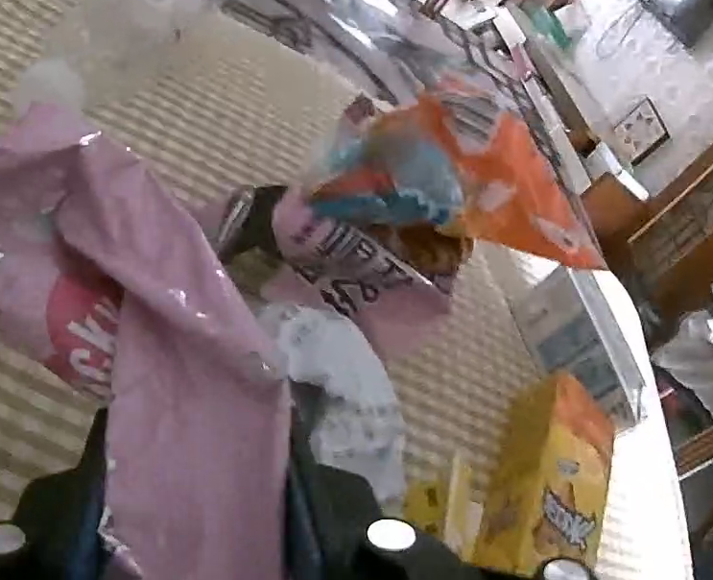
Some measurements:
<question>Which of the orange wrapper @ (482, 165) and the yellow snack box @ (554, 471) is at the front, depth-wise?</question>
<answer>It looks like the orange wrapper is nearer.</answer>
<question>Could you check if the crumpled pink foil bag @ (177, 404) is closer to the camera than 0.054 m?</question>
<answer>No.</answer>
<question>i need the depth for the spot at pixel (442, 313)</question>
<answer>Around 23.8 cm.</answer>
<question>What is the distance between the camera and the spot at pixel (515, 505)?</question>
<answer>I'd estimate 24.2 cm.</answer>
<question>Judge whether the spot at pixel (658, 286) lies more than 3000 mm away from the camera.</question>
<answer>No.</answer>
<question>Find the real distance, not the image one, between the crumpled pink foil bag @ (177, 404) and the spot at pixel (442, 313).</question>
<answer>Just about 15.4 cm.</answer>
